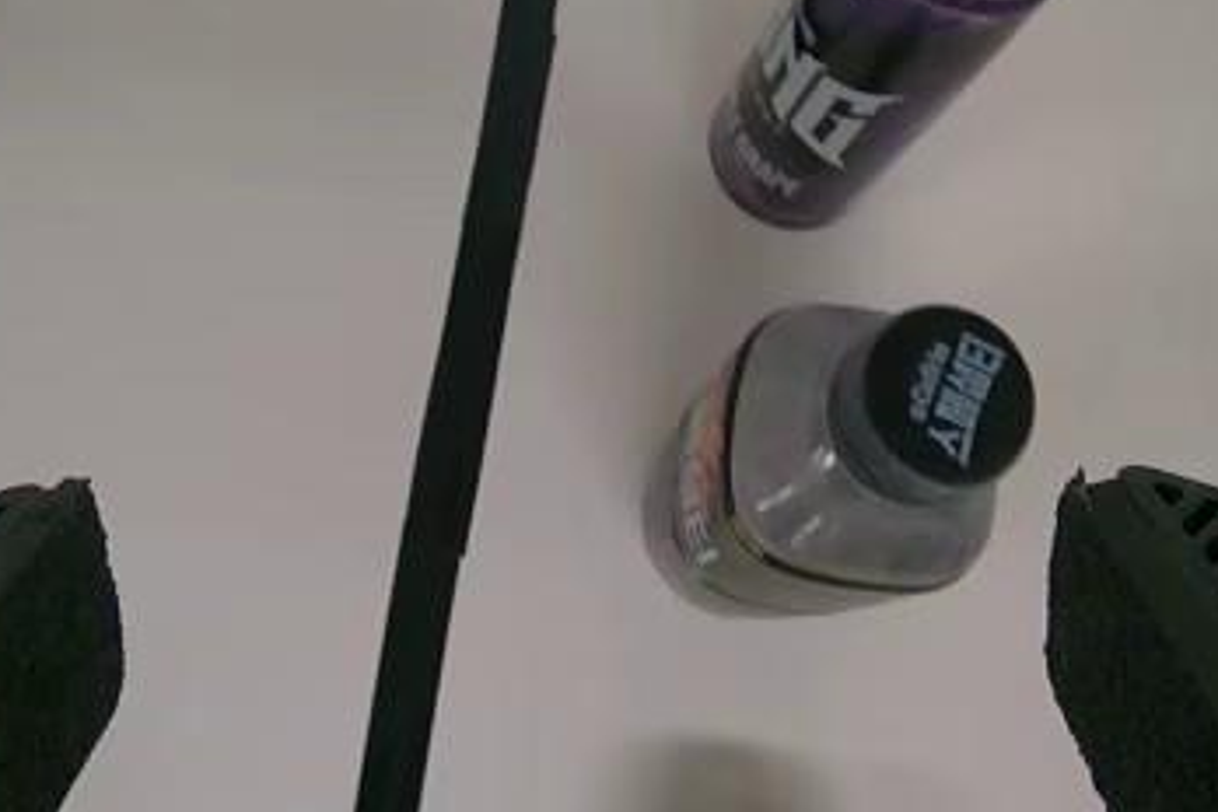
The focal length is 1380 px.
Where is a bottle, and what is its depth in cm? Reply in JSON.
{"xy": [831, 470], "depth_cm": 29.9}
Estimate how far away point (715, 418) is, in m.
0.33
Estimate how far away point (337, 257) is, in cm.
42.5
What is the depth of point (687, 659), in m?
0.42
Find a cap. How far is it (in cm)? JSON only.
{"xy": [946, 376], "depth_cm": 28.0}
